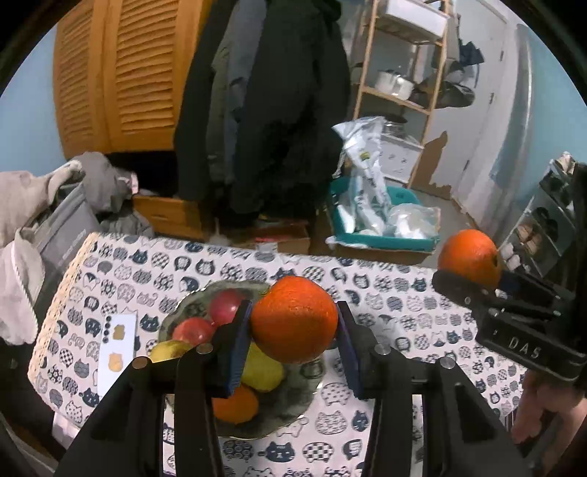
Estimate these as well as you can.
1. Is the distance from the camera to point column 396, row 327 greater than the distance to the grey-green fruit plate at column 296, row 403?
yes
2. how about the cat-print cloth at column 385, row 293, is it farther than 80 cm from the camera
no
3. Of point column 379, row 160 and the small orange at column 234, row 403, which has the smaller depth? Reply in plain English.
Comparing how far point column 379, row 160 and the small orange at column 234, row 403 are from the camera, the nearer is the small orange at column 234, row 403.
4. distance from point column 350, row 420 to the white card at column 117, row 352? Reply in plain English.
In the real scene, point column 350, row 420 and the white card at column 117, row 352 are separated by 37.5 cm, point to point.
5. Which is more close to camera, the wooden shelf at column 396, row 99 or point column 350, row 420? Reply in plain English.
Of the wooden shelf at column 396, row 99 and point column 350, row 420, nearest the camera position is point column 350, row 420.
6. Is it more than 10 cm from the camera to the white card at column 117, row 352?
yes
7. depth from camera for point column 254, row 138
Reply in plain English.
The estimated depth of point column 254, row 138 from the camera is 47.7 cm.
